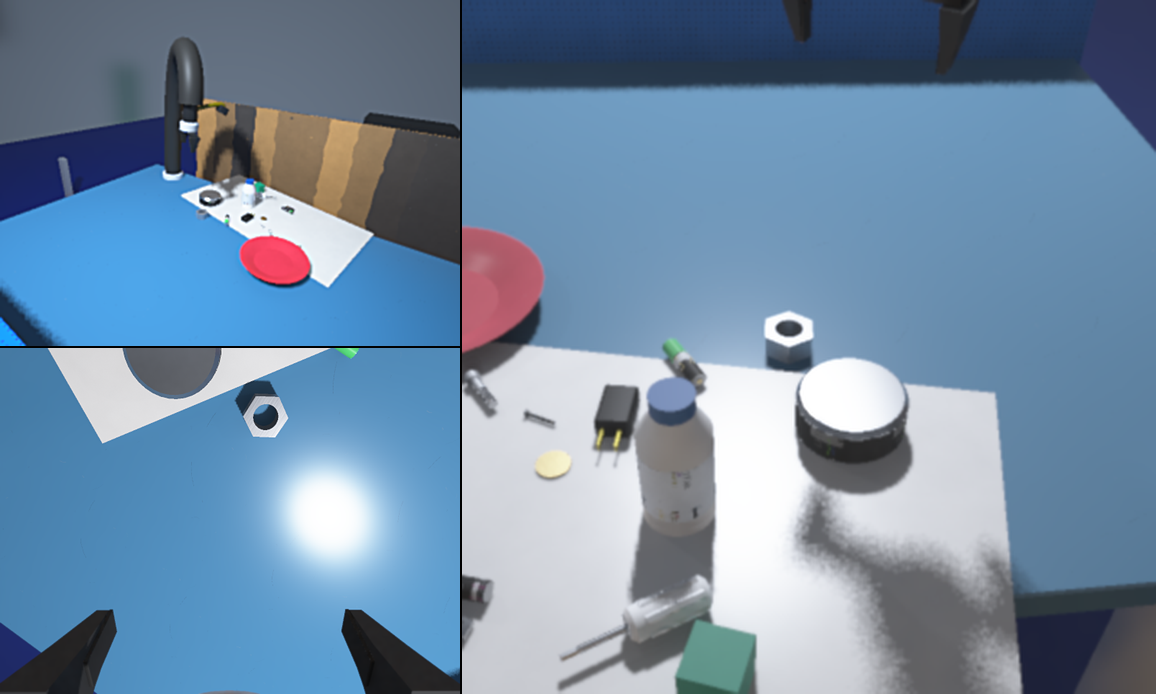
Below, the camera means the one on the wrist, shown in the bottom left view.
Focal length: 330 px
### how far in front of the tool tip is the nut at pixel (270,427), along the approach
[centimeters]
22.9 centimeters

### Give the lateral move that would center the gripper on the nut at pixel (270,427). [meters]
right by 0.042 meters

